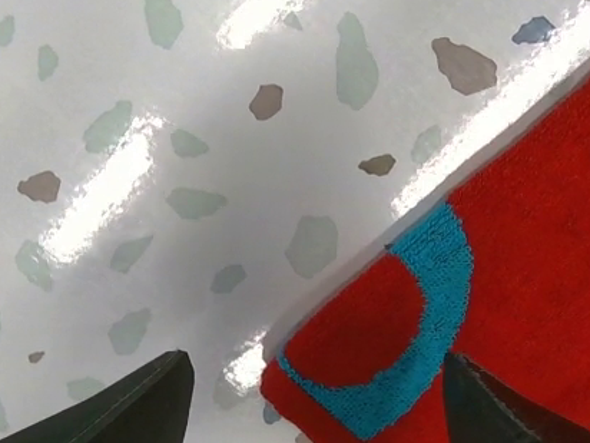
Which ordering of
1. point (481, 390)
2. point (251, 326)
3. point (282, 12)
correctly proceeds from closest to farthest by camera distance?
point (481, 390) → point (282, 12) → point (251, 326)

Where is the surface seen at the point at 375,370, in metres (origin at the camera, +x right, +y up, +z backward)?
(0.026, -0.047, -0.172)

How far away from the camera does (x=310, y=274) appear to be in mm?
168

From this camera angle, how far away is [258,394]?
0.18m

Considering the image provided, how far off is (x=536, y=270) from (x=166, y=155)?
0.373 feet

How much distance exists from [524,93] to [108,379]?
0.15m

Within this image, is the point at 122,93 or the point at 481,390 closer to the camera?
the point at 481,390

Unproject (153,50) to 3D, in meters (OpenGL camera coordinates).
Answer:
(-0.036, 0.044, -0.152)

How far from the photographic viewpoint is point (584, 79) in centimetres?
15.6

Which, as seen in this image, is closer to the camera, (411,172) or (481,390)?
(481,390)

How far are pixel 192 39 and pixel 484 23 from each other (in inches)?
3.07

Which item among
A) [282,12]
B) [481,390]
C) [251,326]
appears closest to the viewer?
[481,390]

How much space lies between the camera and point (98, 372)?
17.3cm

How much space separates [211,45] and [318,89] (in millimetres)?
30

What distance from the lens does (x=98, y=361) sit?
0.17 metres

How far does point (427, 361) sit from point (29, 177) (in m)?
0.13

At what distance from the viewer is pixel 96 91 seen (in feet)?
0.51

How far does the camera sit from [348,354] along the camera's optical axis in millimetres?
171

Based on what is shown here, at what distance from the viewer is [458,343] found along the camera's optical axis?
0.17 m

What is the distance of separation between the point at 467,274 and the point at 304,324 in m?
0.05

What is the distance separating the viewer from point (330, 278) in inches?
6.62

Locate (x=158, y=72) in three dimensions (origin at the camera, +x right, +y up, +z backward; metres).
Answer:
(-0.035, 0.039, -0.153)
